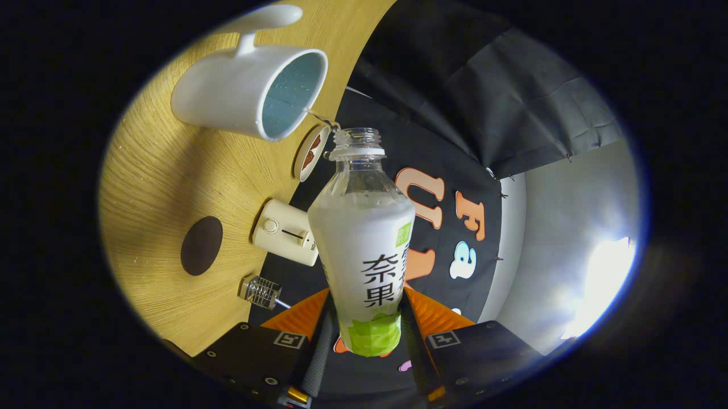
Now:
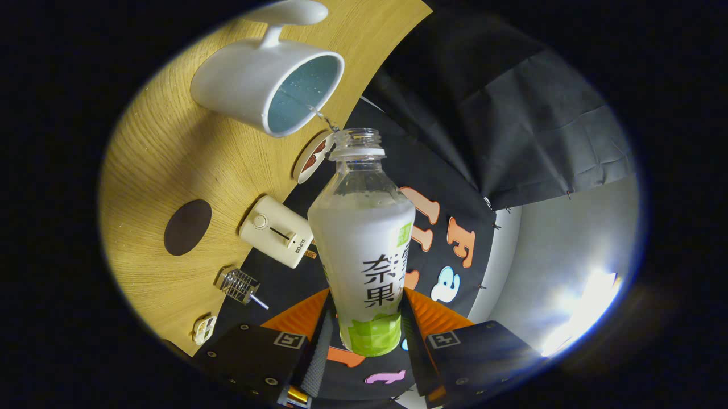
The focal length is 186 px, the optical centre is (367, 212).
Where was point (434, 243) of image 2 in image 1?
[444, 219]
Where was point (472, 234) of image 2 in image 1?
[480, 206]
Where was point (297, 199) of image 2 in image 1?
[301, 198]
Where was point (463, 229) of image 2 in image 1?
[471, 201]
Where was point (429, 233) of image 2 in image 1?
[437, 210]
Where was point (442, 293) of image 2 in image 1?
[460, 270]
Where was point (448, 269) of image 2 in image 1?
[462, 244]
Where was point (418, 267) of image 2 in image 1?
[432, 246]
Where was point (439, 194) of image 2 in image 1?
[441, 170]
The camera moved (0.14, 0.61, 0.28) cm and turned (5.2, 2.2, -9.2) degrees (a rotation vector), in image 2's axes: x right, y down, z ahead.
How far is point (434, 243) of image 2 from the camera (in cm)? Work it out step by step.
Match in image 1: (444, 219)
Lens distortion: small
Corrected for the turn = (444, 219) rotated by (-5.2, -2.2, 9.2) degrees = (433, 247)
Disparity in y = 247 - 243 = 4 px, too small to triangulate
Depth: about 83.5 cm
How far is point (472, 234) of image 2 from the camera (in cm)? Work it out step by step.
Match in image 1: (480, 206)
Lens distortion: too large to triangulate
Depth: about 99.9 cm
